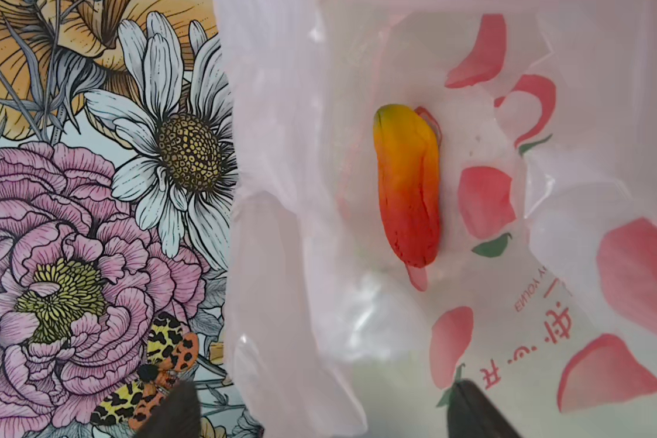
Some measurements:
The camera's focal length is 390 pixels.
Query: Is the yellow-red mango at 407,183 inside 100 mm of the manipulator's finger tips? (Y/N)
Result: N
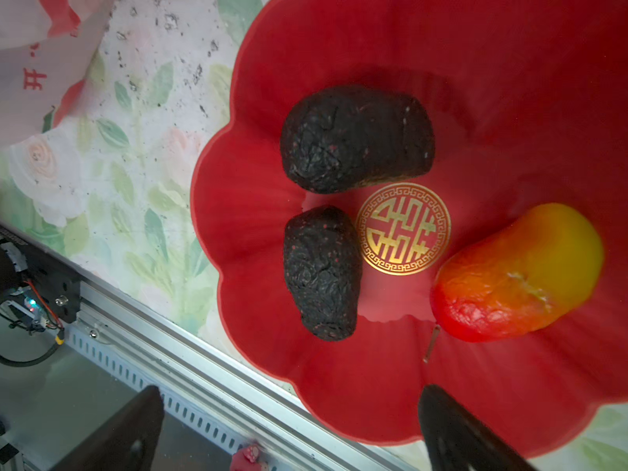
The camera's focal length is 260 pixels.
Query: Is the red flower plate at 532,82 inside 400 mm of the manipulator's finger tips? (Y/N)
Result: Y
